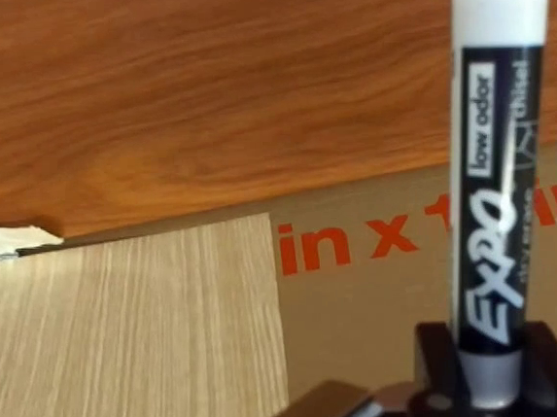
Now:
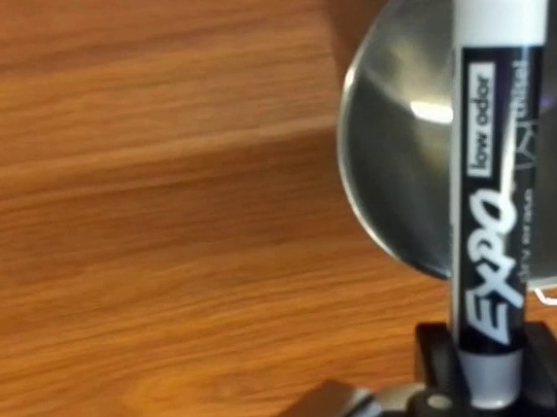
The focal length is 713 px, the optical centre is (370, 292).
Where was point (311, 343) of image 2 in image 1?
[258, 110]
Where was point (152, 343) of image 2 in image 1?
[103, 107]
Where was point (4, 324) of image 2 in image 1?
out of view
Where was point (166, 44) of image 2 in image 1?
out of view
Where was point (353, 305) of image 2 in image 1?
[292, 63]
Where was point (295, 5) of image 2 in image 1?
out of view
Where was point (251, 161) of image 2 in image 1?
out of view
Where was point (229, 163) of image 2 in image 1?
out of view
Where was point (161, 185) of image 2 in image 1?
out of view
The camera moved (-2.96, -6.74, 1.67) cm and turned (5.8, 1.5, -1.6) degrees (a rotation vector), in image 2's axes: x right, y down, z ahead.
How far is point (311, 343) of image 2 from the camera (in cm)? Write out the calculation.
In image 1: (258, 110)
Lens distortion: small
Corrected for the turn = (258, 110) rotated by (-5.8, -1.5, 1.6) degrees = (245, 181)
Disparity in y = 181 - 343 = -162 px
Pixels from centre = 181 - 292 = -111 px
Depth = (focal length * move down - pixels from centre * move ahead) / disparity = (713 * (-6.74) - (-111) * 1.67) / (-162) = (-4805.62 - (-185.37)) / (-162) = -4620.25 / (-162) = 28.5 cm
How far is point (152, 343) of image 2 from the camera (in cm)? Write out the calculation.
In image 1: (103, 107)
Lens distortion: small
Corrected for the turn = (103, 107) rotated by (-5.8, -1.5, 1.6) degrees = (92, 173)
Disparity in y = 173 - 343 = -170 px
Pixels from centre = 173 - 292 = -119 px
Depth = (focal length * move down - pixels from centre * move ahead) / disparity = (713 * (-6.74) - (-119) * 1.67) / (-170) = (-4805.62 - (-198.73)) / (-170) = -4606.89 / (-170) = 27.1 cm
